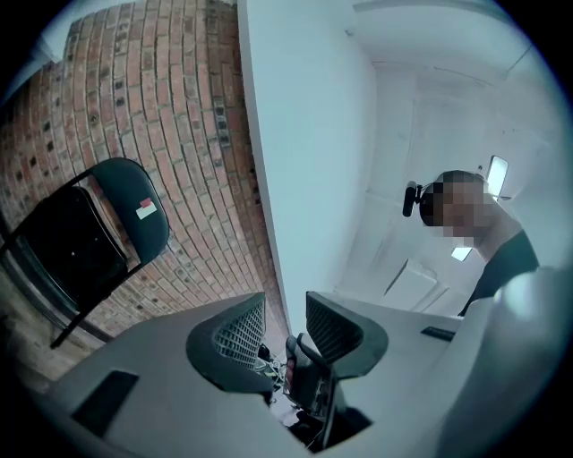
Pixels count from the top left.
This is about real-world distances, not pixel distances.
The vector from the spot at pixel (225, 230) to the spot at pixel (188, 268) has a length of 29.8 cm.
The vector from the spot at pixel (335, 243) to the spot at pixel (180, 215) has a length of 153.8 cm.
The vector from the spot at pixel (258, 274) to the spot at pixel (368, 160) has a length of 175.0 cm.
Between the spot at pixel (335, 243) and the spot at pixel (333, 213), the object deeper in the scene is the spot at pixel (335, 243).
The distance from the camera to the spot at pixel (188, 268) is 62.5 cm.
Seen from the camera, the spot at pixel (225, 230) lies at a depth of 71.4 cm.
